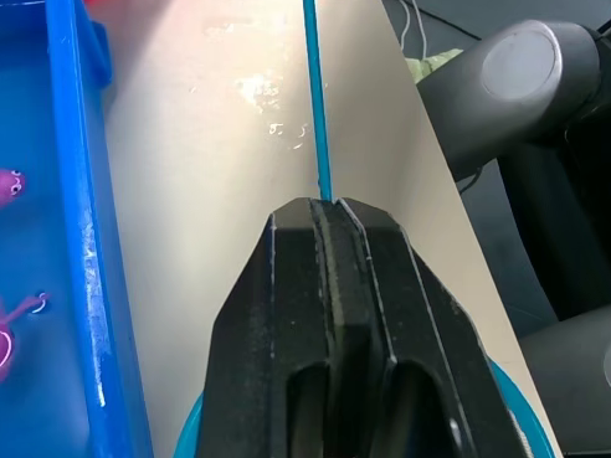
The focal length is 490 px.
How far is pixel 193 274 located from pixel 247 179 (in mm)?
56

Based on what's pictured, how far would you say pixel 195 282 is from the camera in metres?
0.208

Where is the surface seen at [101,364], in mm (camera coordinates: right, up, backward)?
(-52, -35, -122)

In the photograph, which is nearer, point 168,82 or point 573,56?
point 168,82

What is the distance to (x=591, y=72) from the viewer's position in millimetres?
384

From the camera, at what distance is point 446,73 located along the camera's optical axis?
0.428 meters

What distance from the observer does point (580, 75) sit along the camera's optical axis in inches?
14.94

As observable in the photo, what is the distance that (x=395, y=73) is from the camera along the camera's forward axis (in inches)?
10.79

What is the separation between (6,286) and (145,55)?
5.72 inches

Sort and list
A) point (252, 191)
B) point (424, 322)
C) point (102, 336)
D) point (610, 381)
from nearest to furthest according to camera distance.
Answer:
point (424, 322), point (102, 336), point (252, 191), point (610, 381)

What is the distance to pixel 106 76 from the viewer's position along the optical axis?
24.7cm

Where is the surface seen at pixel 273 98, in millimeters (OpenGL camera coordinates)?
(-17, 70, -260)

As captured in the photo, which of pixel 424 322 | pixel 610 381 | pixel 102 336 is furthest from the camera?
pixel 610 381

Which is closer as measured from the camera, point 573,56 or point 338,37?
point 338,37

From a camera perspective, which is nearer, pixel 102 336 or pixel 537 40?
pixel 102 336

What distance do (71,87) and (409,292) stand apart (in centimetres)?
14.1

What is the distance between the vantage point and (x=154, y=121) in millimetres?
247

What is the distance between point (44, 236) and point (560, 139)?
0.400m

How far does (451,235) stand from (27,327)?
188 millimetres

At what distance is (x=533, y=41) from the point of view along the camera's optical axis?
38.0 cm

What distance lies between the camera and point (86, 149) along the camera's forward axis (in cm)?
14.9

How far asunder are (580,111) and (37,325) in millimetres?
415

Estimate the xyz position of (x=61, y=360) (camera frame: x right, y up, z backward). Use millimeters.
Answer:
(-92, -50, -179)
